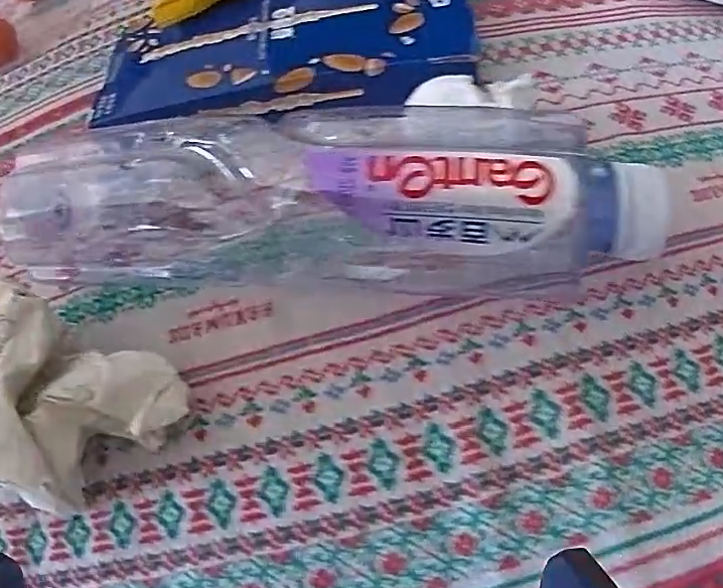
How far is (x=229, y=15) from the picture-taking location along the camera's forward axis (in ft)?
0.94

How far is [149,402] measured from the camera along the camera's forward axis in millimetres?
191

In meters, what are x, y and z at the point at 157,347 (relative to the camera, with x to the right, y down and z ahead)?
(-0.075, 0.019, 0.219)

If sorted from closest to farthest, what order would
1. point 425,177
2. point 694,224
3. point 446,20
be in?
point 425,177 < point 694,224 < point 446,20

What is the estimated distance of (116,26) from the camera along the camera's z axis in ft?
1.16

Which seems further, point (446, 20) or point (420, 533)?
point (446, 20)

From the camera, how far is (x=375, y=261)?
0.603 feet

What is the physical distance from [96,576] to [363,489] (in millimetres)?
93

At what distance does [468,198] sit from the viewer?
6.55 inches

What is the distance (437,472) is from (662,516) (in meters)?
0.07

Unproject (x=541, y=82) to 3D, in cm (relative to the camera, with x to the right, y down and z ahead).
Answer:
(8.4, -9.9, 26.7)

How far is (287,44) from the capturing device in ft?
0.86

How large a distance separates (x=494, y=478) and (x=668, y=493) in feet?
0.18

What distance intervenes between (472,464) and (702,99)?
0.678 feet

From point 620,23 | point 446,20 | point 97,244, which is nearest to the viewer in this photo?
point 97,244

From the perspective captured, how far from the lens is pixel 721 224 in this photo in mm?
214

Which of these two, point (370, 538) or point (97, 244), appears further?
point (97, 244)

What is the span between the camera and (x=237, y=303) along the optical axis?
22.3 centimetres

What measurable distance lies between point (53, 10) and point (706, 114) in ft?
1.37

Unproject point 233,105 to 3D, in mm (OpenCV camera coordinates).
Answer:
(-54, -84, 259)

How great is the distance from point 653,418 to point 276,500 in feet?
0.40

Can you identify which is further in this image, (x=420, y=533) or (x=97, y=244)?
(x=97, y=244)

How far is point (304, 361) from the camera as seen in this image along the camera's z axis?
0.679 ft
